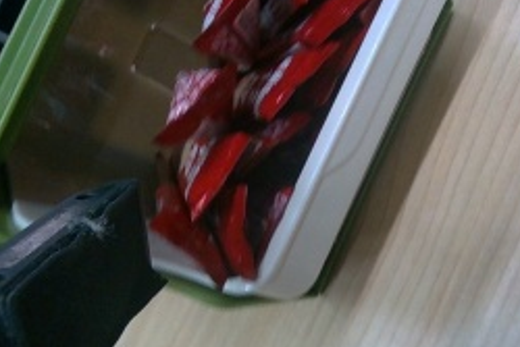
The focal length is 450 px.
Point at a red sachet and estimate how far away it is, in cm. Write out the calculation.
Position in the image: (204, 86)
Edge pixels: (174, 98), (227, 116)
Size in pixels = sqrt((227 - 174)**2 + (116 - 98)**2) = 56 px
True size ~ 1.6 cm
Depth = focal length * true size / size in pixels = 450 * 1.6 / 56 = 12.9 cm
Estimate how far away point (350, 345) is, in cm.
17.7
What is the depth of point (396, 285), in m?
0.172
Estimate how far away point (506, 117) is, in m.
0.163
